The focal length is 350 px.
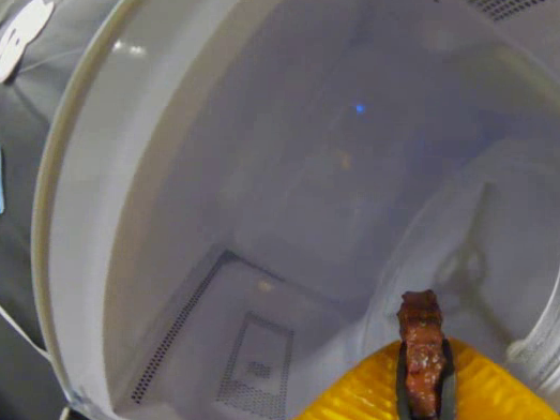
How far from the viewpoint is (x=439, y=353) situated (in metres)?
0.100

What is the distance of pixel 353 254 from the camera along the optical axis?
352mm

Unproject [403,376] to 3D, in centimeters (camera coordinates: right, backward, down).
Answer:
(3.5, -9.5, 6.2)

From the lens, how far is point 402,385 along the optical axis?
3.53 inches

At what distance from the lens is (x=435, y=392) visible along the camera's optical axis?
0.274ft

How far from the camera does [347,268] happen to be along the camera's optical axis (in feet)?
1.172

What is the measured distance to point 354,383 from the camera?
0.098 meters

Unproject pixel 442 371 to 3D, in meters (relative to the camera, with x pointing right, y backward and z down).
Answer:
(0.048, -0.091, 0.061)

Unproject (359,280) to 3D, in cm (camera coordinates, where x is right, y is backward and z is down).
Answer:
(8.2, -35.5, 8.6)

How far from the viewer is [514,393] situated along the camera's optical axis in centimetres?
7.0

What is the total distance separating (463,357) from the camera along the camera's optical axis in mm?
101

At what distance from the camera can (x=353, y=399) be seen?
3.49 inches

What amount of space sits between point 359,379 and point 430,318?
43 millimetres
